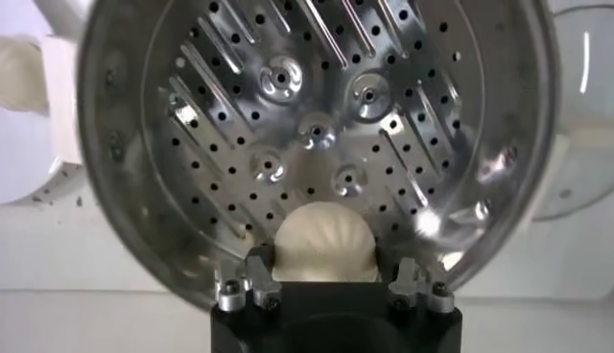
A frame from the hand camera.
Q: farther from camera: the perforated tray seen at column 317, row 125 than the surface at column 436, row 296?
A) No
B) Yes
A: B
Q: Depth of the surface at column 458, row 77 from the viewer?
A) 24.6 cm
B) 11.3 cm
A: A
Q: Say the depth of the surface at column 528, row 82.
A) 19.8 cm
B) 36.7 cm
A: A
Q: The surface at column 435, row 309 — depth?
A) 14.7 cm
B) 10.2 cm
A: A
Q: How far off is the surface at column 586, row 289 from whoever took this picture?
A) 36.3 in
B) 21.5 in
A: B
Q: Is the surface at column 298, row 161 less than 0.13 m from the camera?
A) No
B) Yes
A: A
